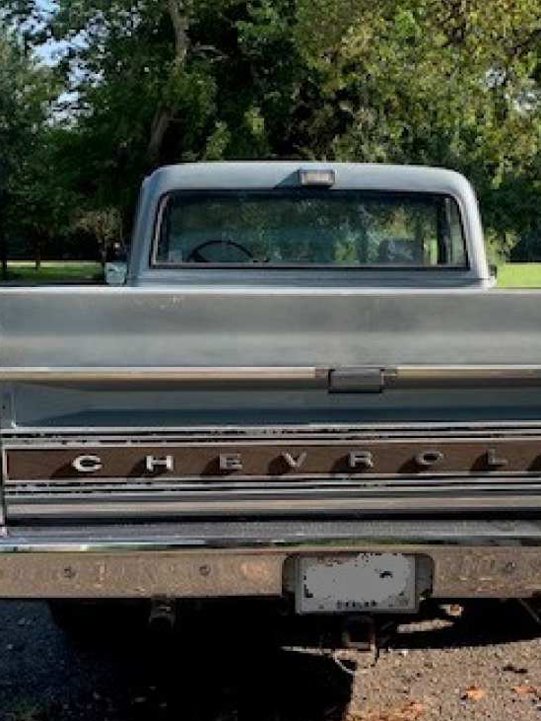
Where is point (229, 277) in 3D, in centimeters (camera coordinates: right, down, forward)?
(-19, -39, 565)

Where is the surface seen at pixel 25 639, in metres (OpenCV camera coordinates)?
(-1.07, 1.21, 5.11)

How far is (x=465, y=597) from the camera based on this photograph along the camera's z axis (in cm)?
355

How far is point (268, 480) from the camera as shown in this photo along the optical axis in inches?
138

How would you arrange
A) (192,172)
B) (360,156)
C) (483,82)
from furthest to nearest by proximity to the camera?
(360,156) > (483,82) > (192,172)

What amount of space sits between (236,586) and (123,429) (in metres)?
0.57

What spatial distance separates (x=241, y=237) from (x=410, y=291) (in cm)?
243

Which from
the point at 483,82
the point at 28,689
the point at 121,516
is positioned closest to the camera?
the point at 121,516

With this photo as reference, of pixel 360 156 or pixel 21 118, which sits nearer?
pixel 360 156

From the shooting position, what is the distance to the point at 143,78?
102 ft

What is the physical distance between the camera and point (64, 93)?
37.9 meters

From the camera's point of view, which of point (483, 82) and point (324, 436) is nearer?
point (324, 436)

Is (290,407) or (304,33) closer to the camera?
(290,407)

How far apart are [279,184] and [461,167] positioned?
38594mm

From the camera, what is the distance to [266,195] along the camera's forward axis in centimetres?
584

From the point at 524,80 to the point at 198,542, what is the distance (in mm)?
15436

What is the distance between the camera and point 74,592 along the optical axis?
3.44 metres

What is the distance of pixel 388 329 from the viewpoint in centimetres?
352

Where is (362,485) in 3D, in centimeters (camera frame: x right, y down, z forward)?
(28, 38, 353)

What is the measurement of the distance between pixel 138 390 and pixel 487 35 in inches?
500

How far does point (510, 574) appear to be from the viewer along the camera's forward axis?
350 cm

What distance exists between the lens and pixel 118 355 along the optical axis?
11.3 ft

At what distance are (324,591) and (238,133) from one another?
88.6ft
